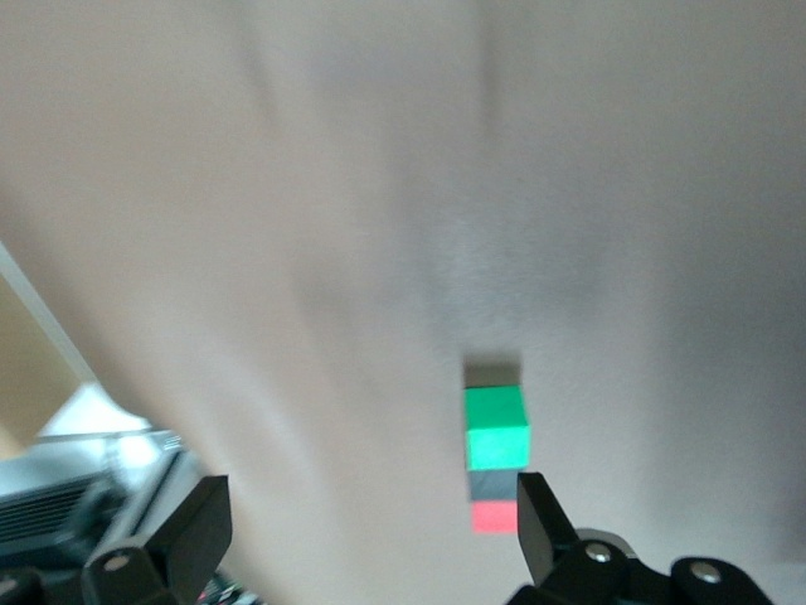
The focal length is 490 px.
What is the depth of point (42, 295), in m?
0.282
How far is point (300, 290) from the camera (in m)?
0.271
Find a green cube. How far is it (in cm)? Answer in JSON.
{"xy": [499, 435], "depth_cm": 28.1}
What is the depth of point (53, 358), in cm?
30.5
